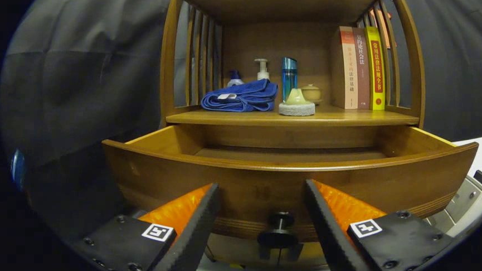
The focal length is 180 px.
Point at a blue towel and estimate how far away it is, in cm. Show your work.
Pixel: (253, 93)
Edge pixels: (203, 97), (276, 94)
Apparent size = √((276 - 203)² + (97 - 94)²) = 73 px
True size ≈ 19.8 cm
Distance from the camera = focal length · true size / apparent size = 180 · 19.8 / 73 = 48.8 cm
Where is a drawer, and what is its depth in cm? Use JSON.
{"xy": [392, 164], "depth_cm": 13.5}
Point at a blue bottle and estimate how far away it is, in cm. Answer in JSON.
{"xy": [287, 61], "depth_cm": 61.4}
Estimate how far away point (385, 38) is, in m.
0.415
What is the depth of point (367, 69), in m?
0.471
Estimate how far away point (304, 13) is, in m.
0.570
